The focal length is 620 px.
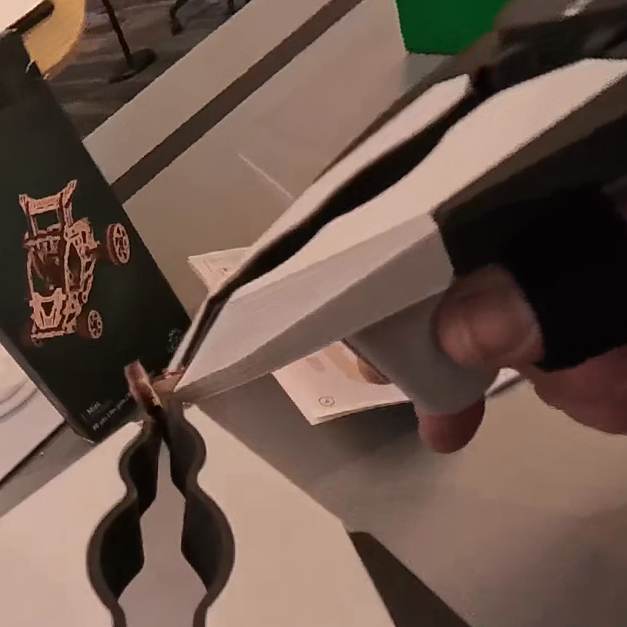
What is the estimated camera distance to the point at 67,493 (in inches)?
3.67

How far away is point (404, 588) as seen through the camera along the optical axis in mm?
84

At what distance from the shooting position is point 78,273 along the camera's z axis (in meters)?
0.326

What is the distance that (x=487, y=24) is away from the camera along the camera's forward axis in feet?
1.778

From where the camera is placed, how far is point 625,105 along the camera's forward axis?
127 mm

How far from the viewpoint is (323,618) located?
0.075 metres

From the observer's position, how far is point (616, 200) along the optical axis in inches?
5.85
